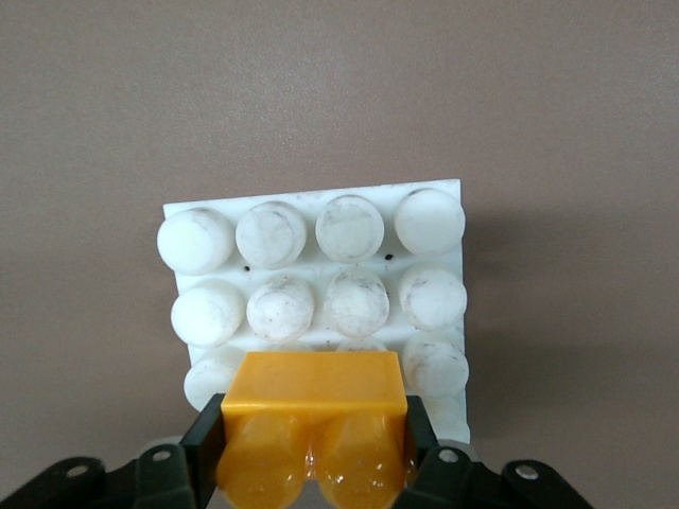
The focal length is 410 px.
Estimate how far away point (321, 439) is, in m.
0.133
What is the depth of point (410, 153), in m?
0.179
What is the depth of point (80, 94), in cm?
17.5
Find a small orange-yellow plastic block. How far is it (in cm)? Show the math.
Pixel: (313, 436)
Endpoints: (225, 430), (405, 430)
Apparent span = 405 - 225 = 180 px
Physical span ≈ 6.0 cm
Distance from the camera = focal length × physical span / apparent span = 410 × 6.0 / 180 = 13.7 cm
